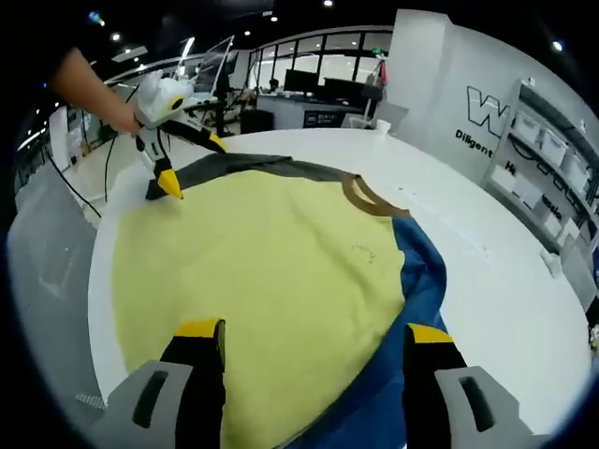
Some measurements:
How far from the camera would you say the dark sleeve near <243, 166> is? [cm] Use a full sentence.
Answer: Measured from the camera, the dark sleeve near <243, 166> is 35.3 cm away.
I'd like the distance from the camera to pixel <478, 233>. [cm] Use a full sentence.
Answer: Seen from the camera, pixel <478, 233> lies at a depth of 33.2 cm.
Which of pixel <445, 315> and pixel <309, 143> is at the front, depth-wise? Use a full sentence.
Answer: Comparing how far pixel <445, 315> and pixel <309, 143> are from the camera, the nearer is pixel <445, 315>.
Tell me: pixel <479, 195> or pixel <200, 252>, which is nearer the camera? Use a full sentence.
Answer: Comparing how far pixel <479, 195> and pixel <200, 252> are from the camera, the nearer is pixel <200, 252>.
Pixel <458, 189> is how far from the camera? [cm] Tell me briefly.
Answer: The scene depth at pixel <458, 189> is 51.5 cm.
